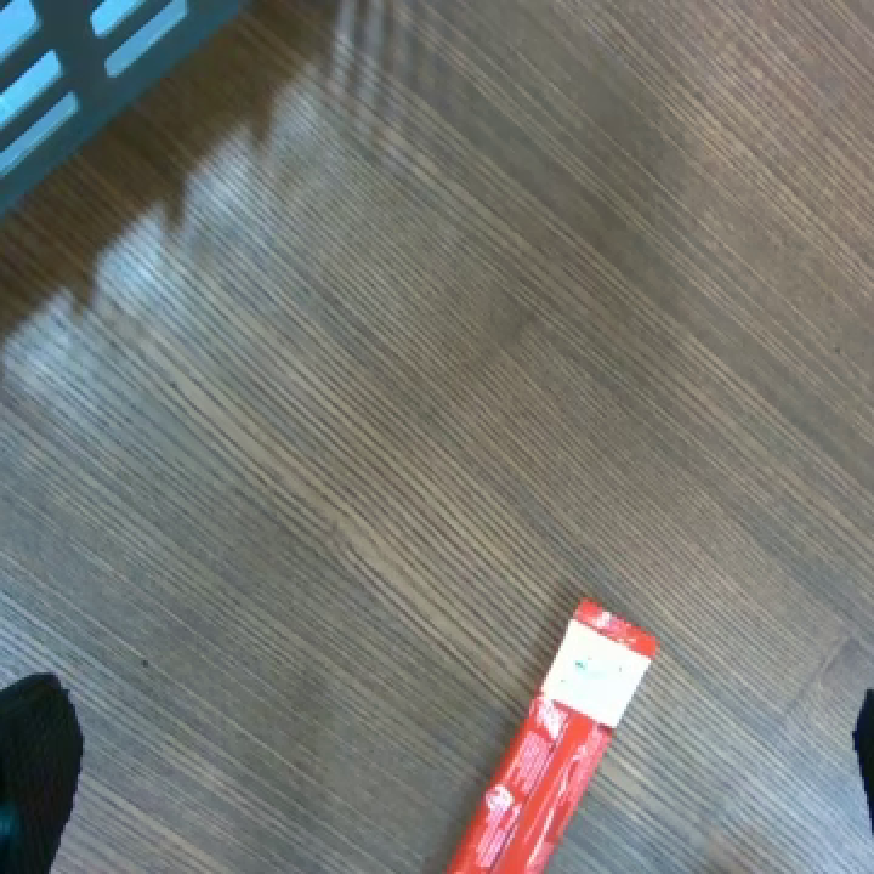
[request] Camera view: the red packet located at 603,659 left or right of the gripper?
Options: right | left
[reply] right
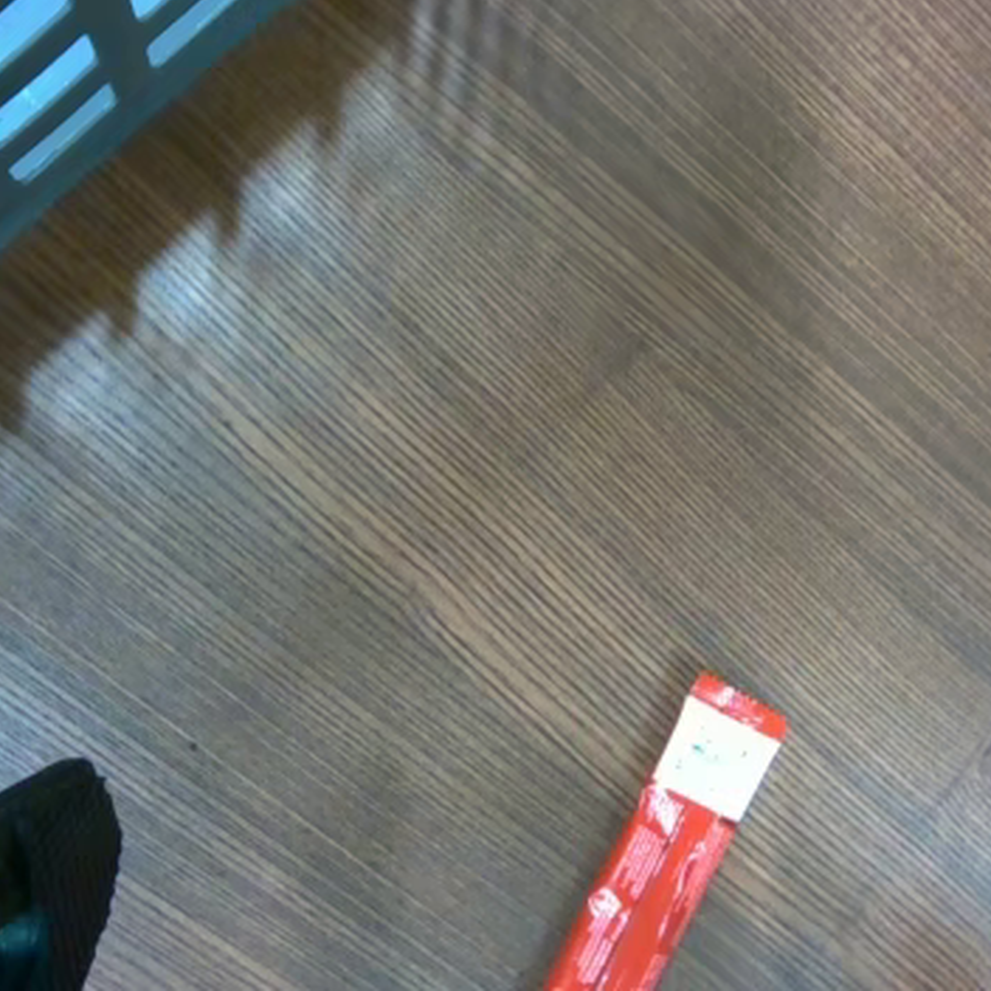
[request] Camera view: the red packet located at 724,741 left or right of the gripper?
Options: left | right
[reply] right
